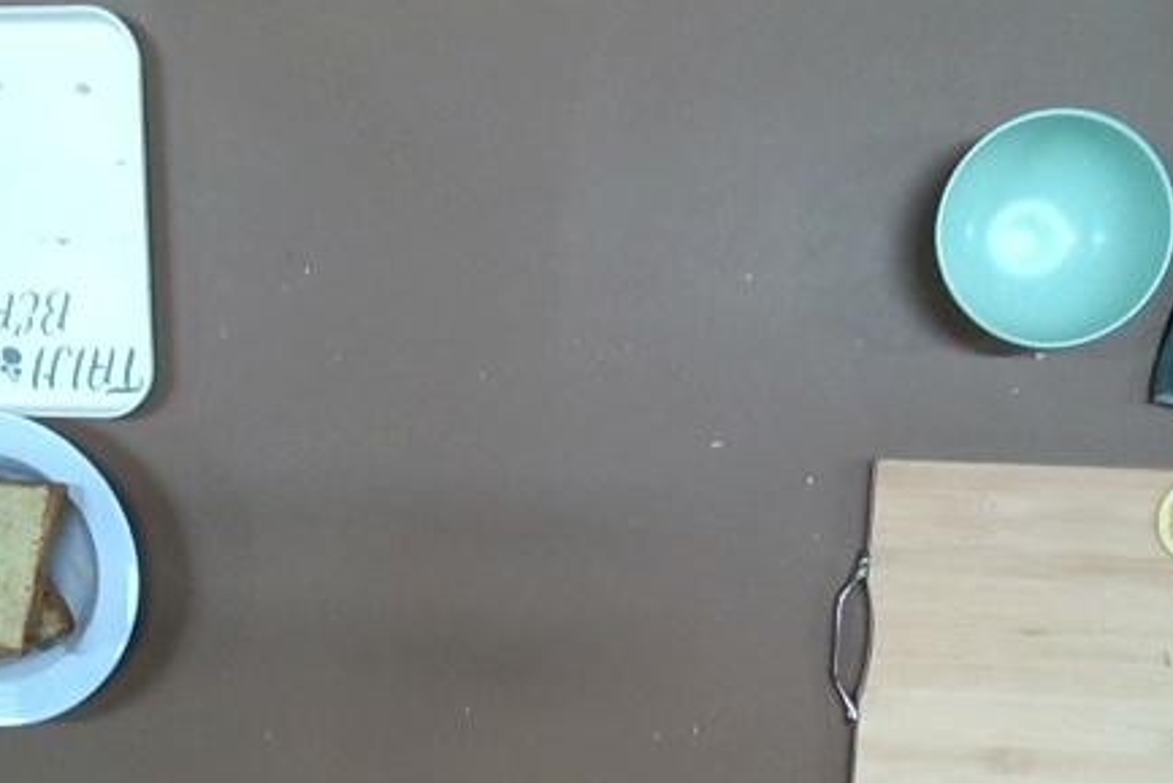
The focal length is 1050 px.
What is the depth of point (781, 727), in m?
0.701
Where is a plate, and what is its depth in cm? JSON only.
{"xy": [93, 559], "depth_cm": 70.9}
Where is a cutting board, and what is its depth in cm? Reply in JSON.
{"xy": [1057, 667], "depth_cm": 66.7}
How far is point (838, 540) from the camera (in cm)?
68.1
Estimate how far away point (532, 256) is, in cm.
67.5
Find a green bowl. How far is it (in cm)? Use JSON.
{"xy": [1057, 207], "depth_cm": 62.9}
